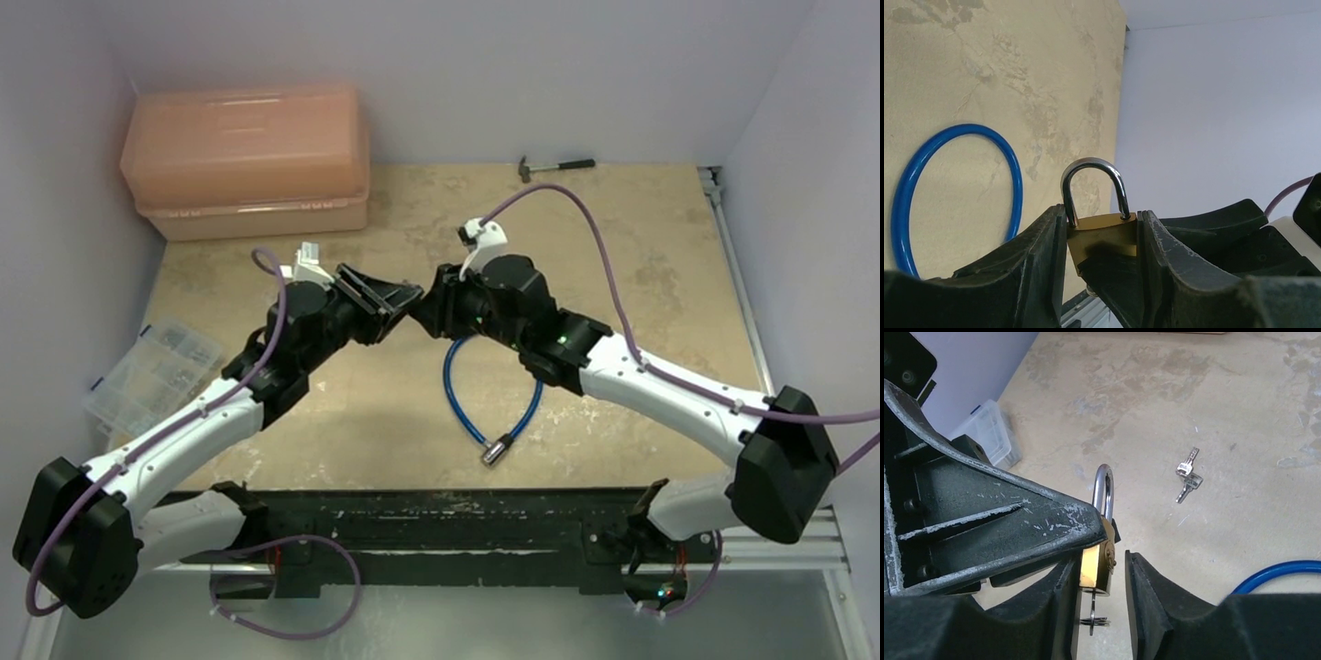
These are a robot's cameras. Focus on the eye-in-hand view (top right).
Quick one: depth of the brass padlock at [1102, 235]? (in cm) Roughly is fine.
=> ~14 cm
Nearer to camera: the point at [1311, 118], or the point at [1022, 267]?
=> the point at [1022, 267]
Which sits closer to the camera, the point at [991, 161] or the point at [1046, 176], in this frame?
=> the point at [991, 161]
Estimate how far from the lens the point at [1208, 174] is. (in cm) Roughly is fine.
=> ~73 cm
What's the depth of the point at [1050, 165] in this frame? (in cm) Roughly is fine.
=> ~50 cm
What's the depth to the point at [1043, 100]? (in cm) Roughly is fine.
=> ~48 cm
